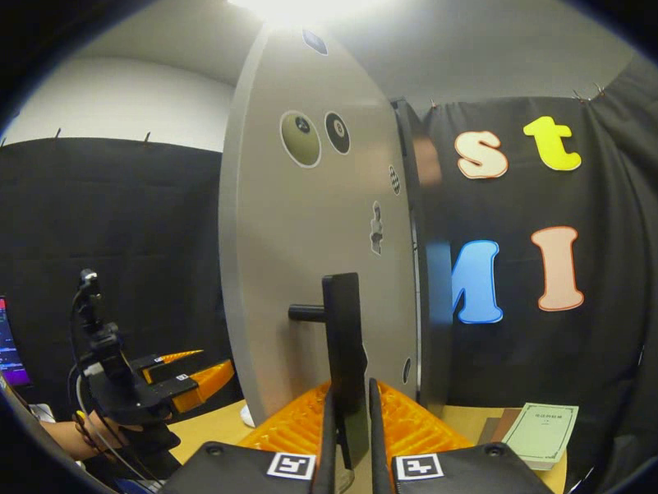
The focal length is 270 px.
**Let me know the depth of the pale green booklet seen at (543, 435). Roughly is fine. Don't use digits.**
twenty-seven centimetres

**Who's closer to the camera, the cabinet door seen at (297, 283) or pixel (242, 142)?**
pixel (242, 142)

**Depth to pixel (459, 381), please. Roughly is fine. Don't use digits.**
seventy-two centimetres

**hey which is further back, pixel (548, 428) or pixel (237, 332)**
pixel (548, 428)

**Camera-to-pixel (379, 291) range? Roughly is fine. Don't use digits.**
twenty-five centimetres

